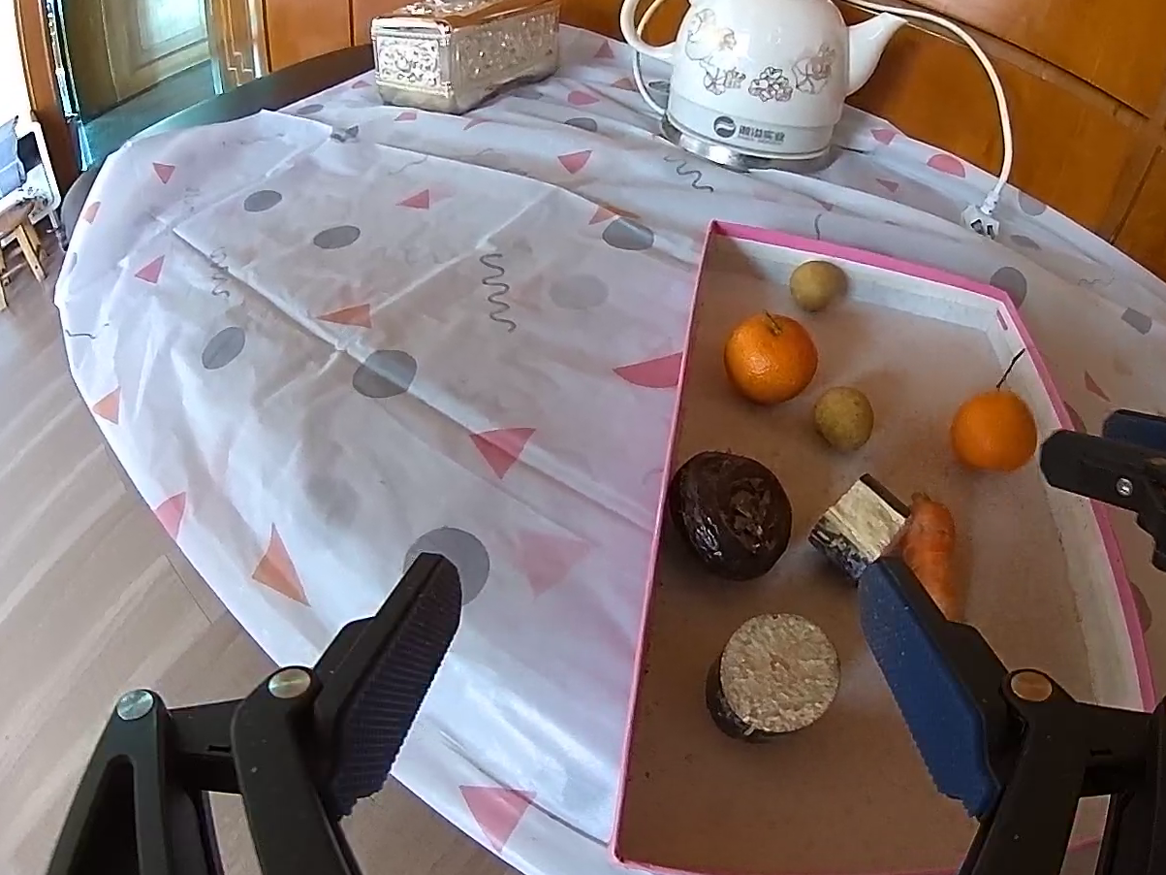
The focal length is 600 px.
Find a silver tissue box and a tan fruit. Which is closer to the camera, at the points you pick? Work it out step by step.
Silver tissue box: pixel (445, 50), depth ~ 44.1 cm
Tan fruit: pixel (843, 414), depth ~ 23.5 cm
Compare the depths: 23.5 < 44.1
Closer: tan fruit
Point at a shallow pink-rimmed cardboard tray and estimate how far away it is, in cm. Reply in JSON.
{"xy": [837, 804], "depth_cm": 14.5}
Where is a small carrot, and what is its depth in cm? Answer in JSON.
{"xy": [929, 528], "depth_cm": 20.0}
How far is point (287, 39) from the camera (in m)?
0.91
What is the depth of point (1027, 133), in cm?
44.7
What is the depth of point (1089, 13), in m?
0.34
